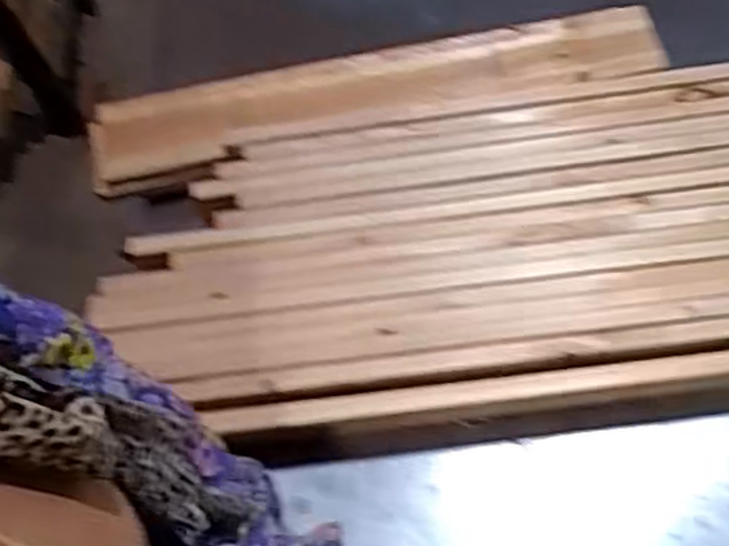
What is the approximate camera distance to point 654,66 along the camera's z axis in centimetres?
72.7

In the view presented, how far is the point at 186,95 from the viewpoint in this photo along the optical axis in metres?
0.77

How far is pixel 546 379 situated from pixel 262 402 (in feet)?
0.67

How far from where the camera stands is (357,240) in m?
0.67

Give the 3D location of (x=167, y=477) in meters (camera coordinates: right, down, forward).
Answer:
(-0.094, 0.099, 0.423)

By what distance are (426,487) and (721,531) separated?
0.23 meters

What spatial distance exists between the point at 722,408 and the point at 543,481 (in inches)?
6.18

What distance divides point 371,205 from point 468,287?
0.340 ft

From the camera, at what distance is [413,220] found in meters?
0.67

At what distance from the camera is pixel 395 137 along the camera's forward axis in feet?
2.30

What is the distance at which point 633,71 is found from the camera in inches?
28.34

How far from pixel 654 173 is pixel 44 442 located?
0.51 metres

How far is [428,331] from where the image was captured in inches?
24.74

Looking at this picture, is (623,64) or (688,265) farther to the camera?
(623,64)

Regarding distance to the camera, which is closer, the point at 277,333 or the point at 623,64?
the point at 277,333

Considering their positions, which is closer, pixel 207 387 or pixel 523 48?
pixel 207 387

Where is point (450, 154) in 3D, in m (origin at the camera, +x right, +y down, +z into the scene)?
(0.069, -0.095, 0.689)

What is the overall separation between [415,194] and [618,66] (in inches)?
8.71

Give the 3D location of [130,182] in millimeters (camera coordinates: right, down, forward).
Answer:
(-192, -74, 740)

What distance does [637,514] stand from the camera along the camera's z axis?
63.8cm

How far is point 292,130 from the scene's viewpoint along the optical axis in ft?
2.34
